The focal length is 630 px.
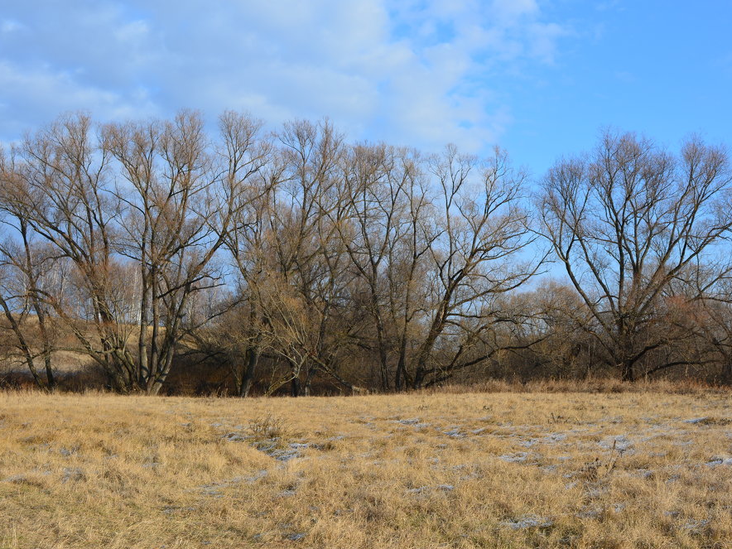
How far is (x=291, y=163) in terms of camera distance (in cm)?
3466

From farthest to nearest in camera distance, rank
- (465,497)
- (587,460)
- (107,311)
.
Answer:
(107,311), (587,460), (465,497)

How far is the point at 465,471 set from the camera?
9.47 m

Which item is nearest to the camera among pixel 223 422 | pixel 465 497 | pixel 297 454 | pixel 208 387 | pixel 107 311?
pixel 465 497

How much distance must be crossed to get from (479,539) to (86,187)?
3069 centimetres

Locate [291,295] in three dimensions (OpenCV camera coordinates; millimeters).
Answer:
(-3670, 1011, 31147)

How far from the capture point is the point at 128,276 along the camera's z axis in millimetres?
31916

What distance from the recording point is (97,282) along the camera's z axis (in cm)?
2986

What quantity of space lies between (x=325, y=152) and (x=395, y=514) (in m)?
29.0

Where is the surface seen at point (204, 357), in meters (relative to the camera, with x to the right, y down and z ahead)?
(-10.11, 5.18, 40.01)

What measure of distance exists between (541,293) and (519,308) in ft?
5.68

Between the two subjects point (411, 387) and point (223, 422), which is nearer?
point (223, 422)

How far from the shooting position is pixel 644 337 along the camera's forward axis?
106 ft

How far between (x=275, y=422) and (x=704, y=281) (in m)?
29.0

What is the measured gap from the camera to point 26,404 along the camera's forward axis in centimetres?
1832

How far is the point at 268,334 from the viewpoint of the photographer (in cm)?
3027

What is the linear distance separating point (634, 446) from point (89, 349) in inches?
1040

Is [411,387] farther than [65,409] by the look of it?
Yes

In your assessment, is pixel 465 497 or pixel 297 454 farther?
pixel 297 454

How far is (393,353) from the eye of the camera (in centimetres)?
3472

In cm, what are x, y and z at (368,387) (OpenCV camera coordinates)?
(14, 643, 3606)

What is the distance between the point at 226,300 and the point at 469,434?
88.8 feet

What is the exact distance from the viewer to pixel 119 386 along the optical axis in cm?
3359
